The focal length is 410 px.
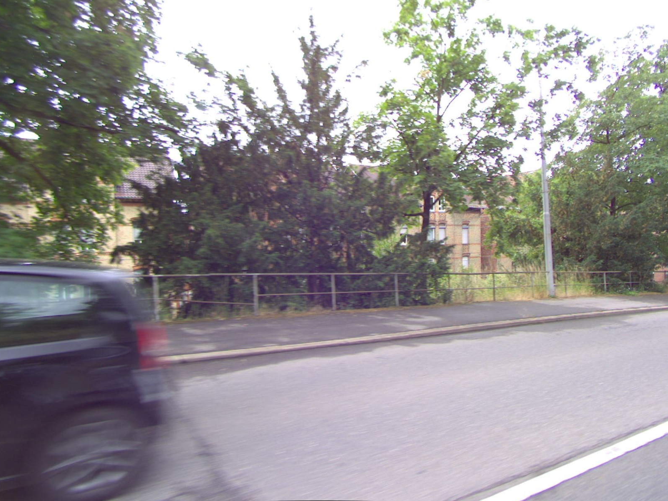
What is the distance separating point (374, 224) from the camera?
436 inches

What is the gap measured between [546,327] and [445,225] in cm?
3449

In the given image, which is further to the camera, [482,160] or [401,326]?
[482,160]

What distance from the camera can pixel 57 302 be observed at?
2669mm

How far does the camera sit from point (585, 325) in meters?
9.23

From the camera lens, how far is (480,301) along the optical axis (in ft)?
39.3

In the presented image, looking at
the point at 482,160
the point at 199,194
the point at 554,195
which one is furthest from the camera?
the point at 554,195

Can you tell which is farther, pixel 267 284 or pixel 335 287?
pixel 267 284

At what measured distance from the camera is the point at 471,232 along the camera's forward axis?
146 feet

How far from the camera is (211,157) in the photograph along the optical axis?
1117 cm

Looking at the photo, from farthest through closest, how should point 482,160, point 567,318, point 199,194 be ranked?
1. point 482,160
2. point 567,318
3. point 199,194

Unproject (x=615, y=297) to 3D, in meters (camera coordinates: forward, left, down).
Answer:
(14.45, -9.71, 1.56)

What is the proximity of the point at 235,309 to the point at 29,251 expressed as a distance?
574cm

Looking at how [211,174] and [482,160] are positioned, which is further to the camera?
[482,160]

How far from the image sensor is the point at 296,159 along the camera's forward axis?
11151mm

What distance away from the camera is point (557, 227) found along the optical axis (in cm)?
1846

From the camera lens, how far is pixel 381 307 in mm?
10349

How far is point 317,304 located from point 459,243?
36341 millimetres

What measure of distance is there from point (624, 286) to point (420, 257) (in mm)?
11187

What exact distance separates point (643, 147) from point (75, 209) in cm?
2670

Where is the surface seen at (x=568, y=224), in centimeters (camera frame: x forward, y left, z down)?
(1822, -1020, -109)

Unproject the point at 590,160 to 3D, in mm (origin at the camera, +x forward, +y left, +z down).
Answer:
(19681, -12084, -4067)

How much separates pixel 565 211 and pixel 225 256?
49.2 feet
